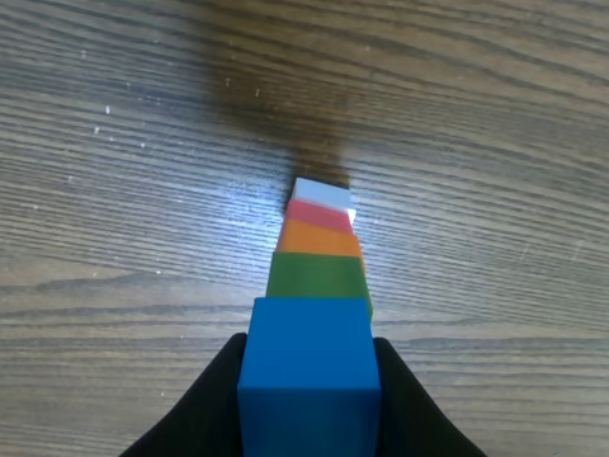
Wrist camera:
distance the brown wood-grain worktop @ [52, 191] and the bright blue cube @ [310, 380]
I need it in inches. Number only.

6.8

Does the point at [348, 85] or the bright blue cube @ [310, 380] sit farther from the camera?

point at [348, 85]

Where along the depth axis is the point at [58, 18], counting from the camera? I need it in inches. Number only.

6.6

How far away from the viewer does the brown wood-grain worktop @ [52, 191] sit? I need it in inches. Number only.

7.7

